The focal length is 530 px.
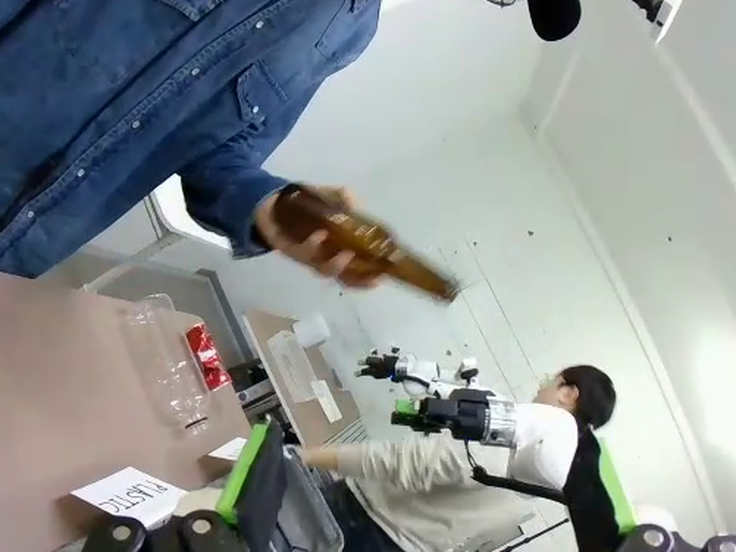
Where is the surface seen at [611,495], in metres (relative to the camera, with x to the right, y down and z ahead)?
(0.053, 0.047, 0.101)

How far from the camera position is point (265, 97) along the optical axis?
58.8 centimetres

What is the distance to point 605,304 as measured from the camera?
3.503m

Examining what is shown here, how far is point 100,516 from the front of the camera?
1.736 feet

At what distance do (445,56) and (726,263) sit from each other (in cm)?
184.1

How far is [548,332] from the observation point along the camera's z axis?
3.555 meters

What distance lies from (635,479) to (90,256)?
371.9cm

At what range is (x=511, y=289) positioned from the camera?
3.651 metres

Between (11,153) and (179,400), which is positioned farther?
(179,400)

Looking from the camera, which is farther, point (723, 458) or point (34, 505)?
point (723, 458)

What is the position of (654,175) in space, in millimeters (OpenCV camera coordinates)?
(1506, -554, 2510)

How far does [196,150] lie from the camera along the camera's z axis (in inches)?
23.99

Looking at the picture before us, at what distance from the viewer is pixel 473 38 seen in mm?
2707

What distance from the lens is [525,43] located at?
2.930 meters

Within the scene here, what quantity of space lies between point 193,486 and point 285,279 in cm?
315.3

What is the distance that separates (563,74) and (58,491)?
3.299 metres

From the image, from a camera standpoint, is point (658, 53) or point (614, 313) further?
point (614, 313)

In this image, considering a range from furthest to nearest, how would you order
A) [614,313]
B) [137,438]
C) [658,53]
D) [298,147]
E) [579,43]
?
[614,313], [298,147], [579,43], [658,53], [137,438]

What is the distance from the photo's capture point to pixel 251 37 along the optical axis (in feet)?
1.690

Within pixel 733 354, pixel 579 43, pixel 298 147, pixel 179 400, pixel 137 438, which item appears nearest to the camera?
pixel 137 438

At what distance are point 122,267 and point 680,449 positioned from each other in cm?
367.2

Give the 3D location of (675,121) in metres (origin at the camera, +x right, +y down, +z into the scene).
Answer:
(1.414, -0.745, 2.124)

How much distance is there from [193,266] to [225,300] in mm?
529
